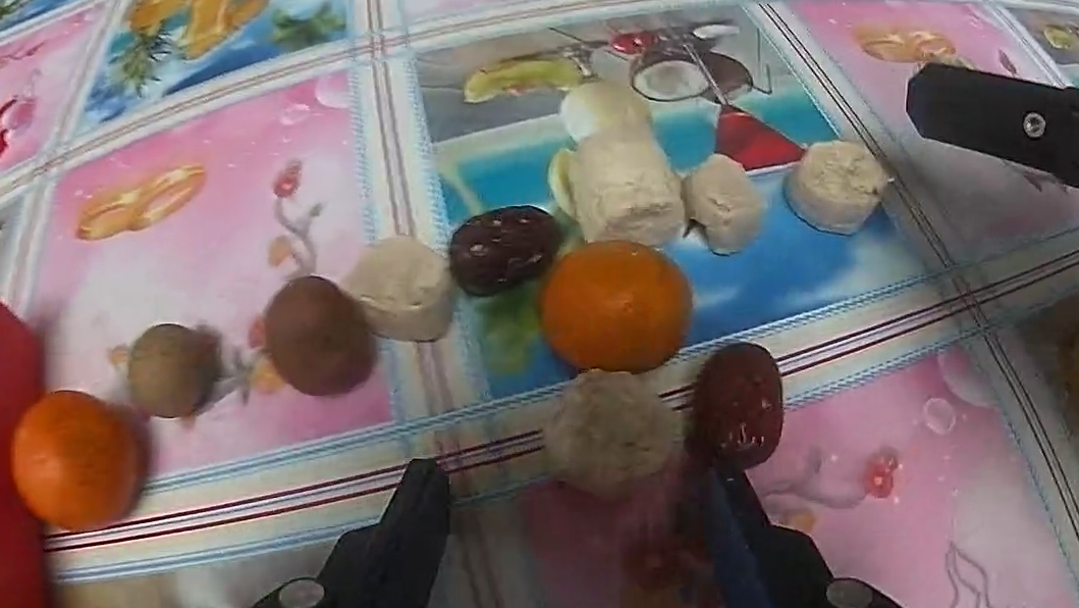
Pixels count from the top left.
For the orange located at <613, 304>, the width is 3.0 cm.
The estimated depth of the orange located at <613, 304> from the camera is 12.1 cm.
